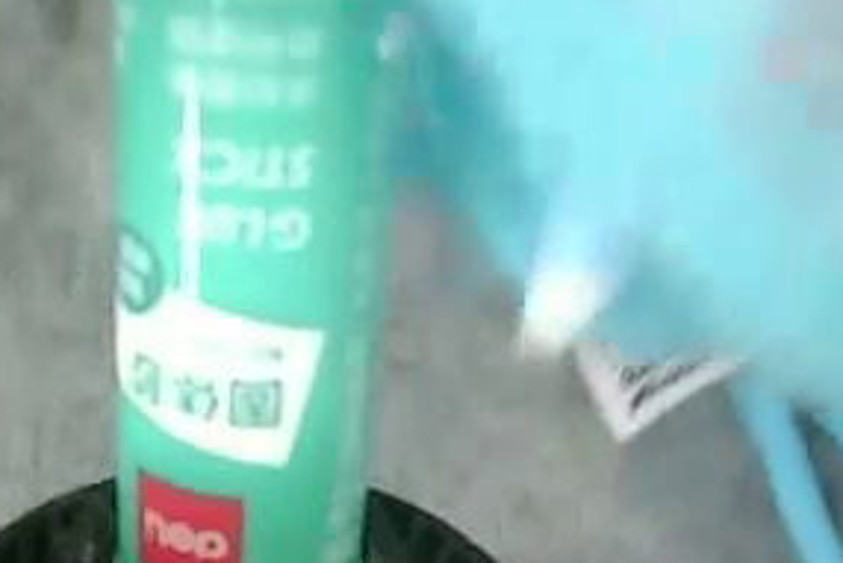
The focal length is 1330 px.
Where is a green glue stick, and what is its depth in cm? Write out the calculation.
Pixel: (237, 290)
Edge pixels: (119, 286), (382, 284)
Size in the image = √((382 - 119)² + (286 - 284)²) = 263 px
Real size ≈ 2.1 cm
Distance = focal length · real size / size in the image = 1330 · 2.1 / 263 = 10.6 cm
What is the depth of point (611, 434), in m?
0.193
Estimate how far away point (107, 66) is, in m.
0.169
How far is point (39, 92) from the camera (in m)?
0.171
